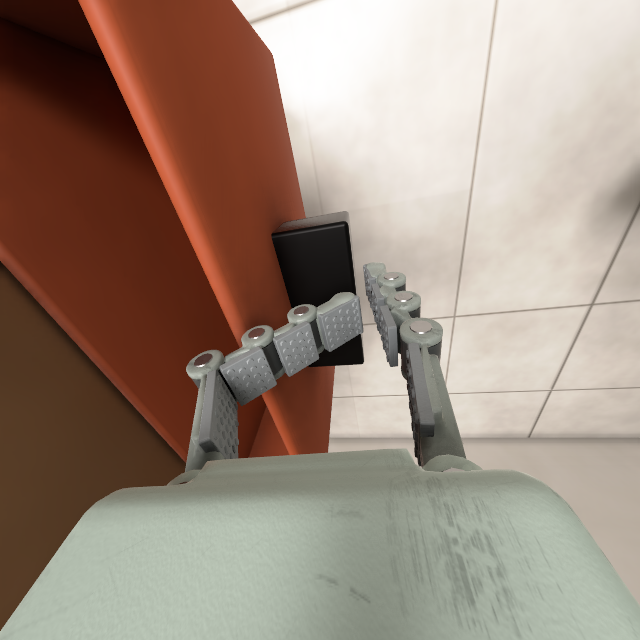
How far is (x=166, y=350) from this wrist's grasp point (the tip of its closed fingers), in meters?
0.128

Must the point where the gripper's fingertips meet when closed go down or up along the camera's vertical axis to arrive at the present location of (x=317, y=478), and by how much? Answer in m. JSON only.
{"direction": "down", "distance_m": 0.041}

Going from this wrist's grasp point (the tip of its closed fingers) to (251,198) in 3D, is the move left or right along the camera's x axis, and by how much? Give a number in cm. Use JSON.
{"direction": "left", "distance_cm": 4.2}

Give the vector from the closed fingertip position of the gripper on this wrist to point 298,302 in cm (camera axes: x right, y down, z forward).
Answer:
(-2.1, 0.0, 3.3)

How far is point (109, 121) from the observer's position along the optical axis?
15.3 centimetres

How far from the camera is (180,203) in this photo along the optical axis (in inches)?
3.29

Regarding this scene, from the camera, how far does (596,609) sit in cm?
2.5

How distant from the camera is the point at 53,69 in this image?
0.126 metres

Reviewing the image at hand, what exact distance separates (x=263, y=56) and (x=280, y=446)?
0.355m

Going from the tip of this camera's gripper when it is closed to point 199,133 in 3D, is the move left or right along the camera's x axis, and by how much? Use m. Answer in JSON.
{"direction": "left", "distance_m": 0.051}

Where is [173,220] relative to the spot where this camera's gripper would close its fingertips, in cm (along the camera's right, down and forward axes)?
(-12.5, -6.9, 5.0)

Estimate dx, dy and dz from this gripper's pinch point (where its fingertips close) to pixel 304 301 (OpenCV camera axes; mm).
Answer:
(-16, -1, 32)

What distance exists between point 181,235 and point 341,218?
0.141m

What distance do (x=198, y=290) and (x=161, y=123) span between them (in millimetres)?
163

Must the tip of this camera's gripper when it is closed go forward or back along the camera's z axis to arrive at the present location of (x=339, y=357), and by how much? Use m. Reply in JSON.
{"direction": "forward", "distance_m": 0.059}

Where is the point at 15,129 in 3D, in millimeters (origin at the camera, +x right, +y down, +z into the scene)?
(-138, -86, 110)

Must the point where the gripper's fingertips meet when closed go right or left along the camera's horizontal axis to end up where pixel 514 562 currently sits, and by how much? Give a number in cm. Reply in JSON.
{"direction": "right", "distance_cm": 1.8}

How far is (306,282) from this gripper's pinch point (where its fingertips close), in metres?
0.030

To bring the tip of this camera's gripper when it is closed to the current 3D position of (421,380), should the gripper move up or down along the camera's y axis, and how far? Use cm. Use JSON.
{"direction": "down", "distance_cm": 3.1}

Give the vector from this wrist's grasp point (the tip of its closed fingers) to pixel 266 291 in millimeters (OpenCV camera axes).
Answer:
(-36, -4, -8)
